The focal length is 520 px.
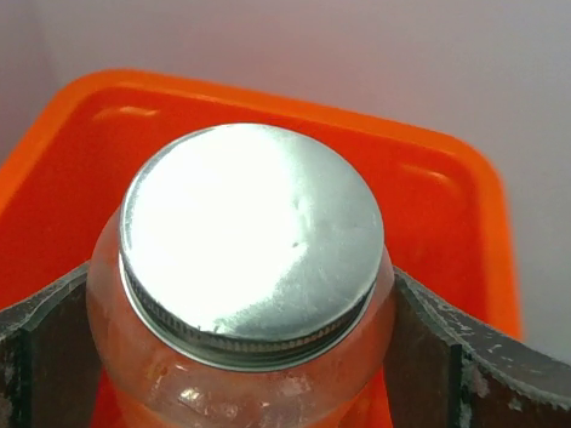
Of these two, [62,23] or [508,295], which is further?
[62,23]

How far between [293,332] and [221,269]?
0.02 m

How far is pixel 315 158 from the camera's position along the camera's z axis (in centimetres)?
11.2

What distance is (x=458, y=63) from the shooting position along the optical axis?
42.2 cm

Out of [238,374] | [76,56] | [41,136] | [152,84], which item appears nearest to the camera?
[238,374]

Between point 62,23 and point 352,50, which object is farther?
point 62,23

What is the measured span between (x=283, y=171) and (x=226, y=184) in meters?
0.01

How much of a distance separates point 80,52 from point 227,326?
48.2 centimetres

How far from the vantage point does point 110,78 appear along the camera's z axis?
0.36 metres

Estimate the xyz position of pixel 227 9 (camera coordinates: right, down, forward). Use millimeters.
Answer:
(-49, -170, 432)

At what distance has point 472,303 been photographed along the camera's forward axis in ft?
0.99

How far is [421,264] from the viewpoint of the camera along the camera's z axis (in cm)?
40.8

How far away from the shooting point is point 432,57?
42.4 cm

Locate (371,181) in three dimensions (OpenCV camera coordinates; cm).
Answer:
(6.2, -2.4, 38.3)

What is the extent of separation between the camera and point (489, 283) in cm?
29.0

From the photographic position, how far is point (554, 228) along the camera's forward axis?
20.75 inches

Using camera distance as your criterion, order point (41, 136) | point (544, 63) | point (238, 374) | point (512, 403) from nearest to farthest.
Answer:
point (512, 403) → point (238, 374) → point (41, 136) → point (544, 63)

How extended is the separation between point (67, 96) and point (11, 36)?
14.8cm

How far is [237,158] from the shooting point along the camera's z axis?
10.8 centimetres

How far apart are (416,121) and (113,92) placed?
263 mm

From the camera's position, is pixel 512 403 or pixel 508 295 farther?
pixel 508 295

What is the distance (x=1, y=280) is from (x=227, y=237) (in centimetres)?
24.6

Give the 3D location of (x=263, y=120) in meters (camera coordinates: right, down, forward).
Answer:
(-0.015, -0.065, 0.362)
